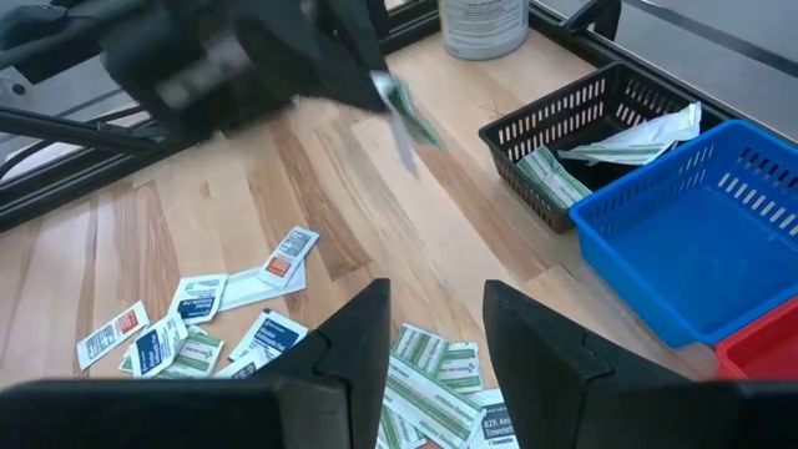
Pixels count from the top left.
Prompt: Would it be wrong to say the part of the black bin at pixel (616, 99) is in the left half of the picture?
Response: yes

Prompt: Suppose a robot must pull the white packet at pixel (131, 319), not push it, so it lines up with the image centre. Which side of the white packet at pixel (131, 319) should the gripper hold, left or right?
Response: right

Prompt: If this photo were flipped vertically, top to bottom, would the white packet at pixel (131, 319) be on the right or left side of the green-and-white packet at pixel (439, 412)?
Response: left

